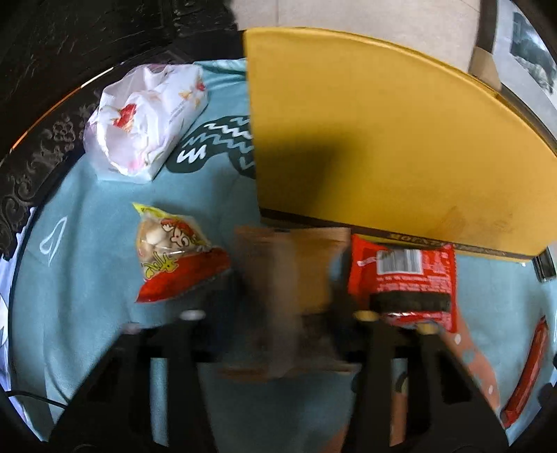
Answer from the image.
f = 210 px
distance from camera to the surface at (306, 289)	9 centimeters
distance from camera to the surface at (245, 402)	8 centimeters
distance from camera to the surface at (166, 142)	19 centimeters
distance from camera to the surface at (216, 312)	8 centimeters
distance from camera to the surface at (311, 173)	11 centimeters
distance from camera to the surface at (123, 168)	17 centimeters
